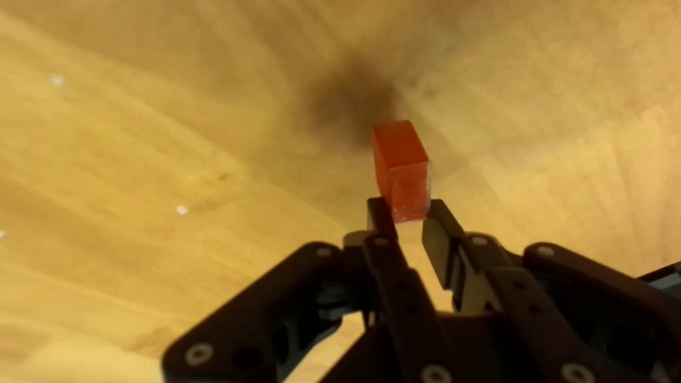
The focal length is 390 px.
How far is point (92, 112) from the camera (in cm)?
16.1
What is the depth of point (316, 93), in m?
0.165
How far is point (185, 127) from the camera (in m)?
0.171
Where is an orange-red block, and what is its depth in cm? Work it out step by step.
Position in the image: (408, 186)
Edge pixels: (396, 121), (410, 220)
Apparent size = sqrt((410 - 396)^2 + (220 - 121)^2) = 100 px
True size ≈ 4.1 cm
Depth = focal length * true size / apparent size = 390 * 4.1 / 100 = 16.0 cm
